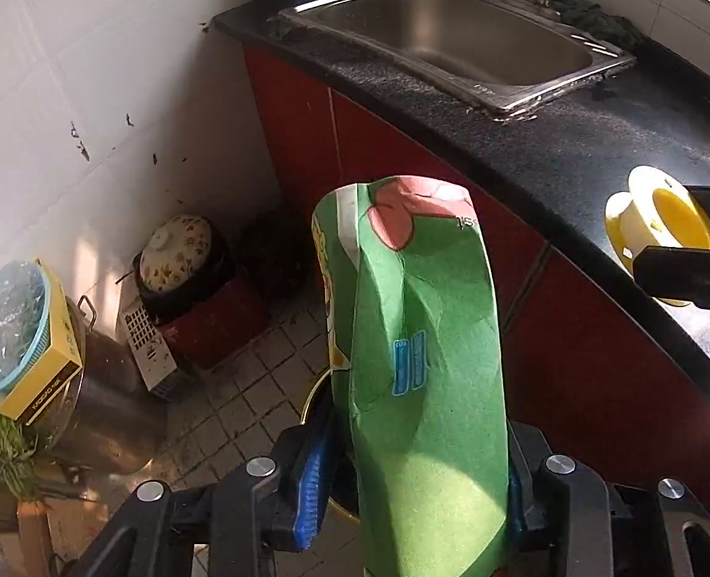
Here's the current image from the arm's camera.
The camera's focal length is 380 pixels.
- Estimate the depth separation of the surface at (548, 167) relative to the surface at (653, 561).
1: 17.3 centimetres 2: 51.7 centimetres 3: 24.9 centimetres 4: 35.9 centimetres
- 3: 24.9 centimetres
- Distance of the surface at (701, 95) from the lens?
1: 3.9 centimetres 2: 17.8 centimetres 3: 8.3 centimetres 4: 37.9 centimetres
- 4: 37.9 centimetres
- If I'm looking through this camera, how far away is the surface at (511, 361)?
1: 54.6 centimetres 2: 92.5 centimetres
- 1: 54.6 centimetres
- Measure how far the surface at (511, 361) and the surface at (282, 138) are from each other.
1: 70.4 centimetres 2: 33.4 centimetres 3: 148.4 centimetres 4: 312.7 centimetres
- 1: 70.4 centimetres
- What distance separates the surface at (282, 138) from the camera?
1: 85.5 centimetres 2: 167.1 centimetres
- 1: 85.5 centimetres
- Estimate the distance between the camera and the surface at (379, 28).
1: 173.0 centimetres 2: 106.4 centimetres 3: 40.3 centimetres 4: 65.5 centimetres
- 4: 65.5 centimetres
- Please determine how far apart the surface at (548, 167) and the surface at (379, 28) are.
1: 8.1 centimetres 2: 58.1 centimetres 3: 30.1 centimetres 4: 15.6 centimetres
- 2: 58.1 centimetres
